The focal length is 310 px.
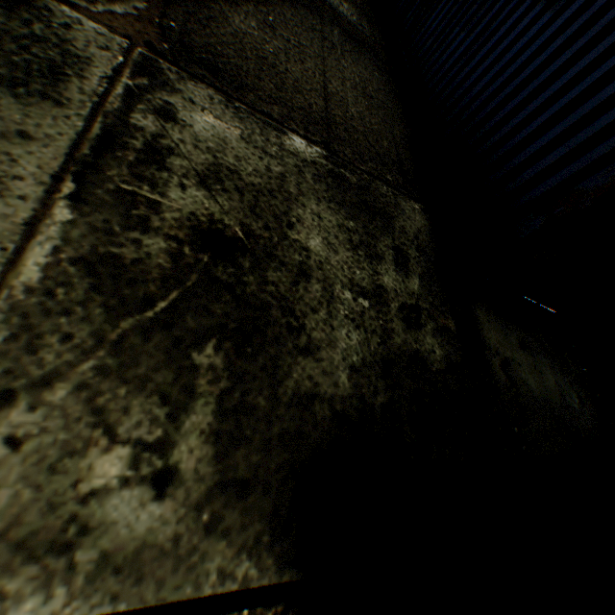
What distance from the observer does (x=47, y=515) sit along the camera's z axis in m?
1.34

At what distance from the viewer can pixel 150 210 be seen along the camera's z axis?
222 centimetres

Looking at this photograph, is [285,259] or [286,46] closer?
[285,259]

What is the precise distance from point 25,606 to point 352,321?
2.44 meters

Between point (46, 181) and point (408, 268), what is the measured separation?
11.0ft

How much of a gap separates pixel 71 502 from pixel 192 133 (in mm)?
2818

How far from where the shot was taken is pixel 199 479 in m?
1.68

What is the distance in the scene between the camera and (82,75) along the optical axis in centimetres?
242

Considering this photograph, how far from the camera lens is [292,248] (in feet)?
9.23

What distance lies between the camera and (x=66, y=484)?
4.63 feet

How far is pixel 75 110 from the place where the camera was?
2.26 meters

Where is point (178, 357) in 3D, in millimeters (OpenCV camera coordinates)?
(-797, 311, 1896)

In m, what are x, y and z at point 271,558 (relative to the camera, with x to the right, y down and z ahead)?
(-0.20, 1.39, 1.70)

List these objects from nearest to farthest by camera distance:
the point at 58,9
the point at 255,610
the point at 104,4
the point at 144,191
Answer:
the point at 255,610
the point at 144,191
the point at 58,9
the point at 104,4

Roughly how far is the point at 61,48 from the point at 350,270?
2979 millimetres

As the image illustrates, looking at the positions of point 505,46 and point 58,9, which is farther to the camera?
point 505,46

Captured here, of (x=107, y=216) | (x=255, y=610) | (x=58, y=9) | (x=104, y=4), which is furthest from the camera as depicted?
(x=104, y=4)

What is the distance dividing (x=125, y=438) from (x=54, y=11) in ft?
11.4

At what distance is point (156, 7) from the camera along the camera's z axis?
329 cm

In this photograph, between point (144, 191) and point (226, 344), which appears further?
point (144, 191)

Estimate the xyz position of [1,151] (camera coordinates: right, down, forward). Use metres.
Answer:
(-1.86, -0.95, 1.87)

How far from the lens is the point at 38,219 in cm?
182

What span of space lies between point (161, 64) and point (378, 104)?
3842 millimetres
